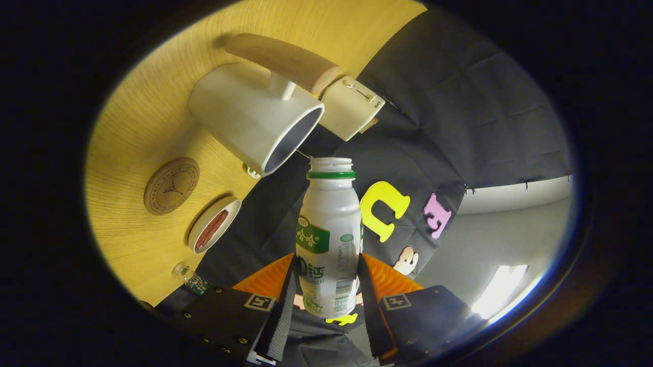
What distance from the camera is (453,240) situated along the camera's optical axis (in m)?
1.666

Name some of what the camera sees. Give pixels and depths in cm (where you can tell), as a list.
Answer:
- small white dish (214, 224): 31.6 cm
- round wooden coaster (172, 186)
- wooden handle (282, 61)
- cup (255, 114): 8.5 cm
- wooden table (137, 128)

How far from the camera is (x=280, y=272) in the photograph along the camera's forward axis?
0.342 feet

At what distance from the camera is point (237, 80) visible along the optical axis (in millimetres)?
79

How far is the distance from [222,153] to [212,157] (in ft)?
0.080

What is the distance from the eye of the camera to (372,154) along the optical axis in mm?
943

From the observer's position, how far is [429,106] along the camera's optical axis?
2.661 ft

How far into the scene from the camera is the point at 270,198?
0.750 metres

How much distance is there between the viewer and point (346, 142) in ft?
2.923

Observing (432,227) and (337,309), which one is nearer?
(337,309)

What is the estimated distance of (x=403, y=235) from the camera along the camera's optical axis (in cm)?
102.5

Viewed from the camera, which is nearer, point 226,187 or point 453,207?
point 226,187

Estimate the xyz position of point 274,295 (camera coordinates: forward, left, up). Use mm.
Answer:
(76, 34, -73)

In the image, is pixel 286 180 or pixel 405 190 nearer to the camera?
pixel 286 180

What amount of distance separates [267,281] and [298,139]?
153mm

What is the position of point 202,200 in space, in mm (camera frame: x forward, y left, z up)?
(238, 234, -23)

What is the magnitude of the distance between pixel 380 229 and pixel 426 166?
647mm

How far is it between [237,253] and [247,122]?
83.8 cm
